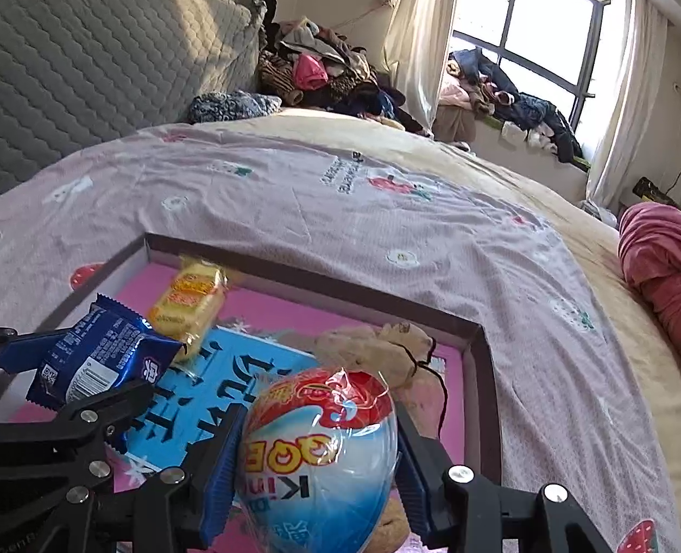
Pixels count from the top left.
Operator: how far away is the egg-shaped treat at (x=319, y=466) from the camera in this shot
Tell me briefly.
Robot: Estimated at 7.2 cm.
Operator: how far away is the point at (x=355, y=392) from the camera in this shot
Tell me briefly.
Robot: Estimated at 9.2 cm.
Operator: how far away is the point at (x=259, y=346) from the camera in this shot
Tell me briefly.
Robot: Estimated at 22.3 cm.
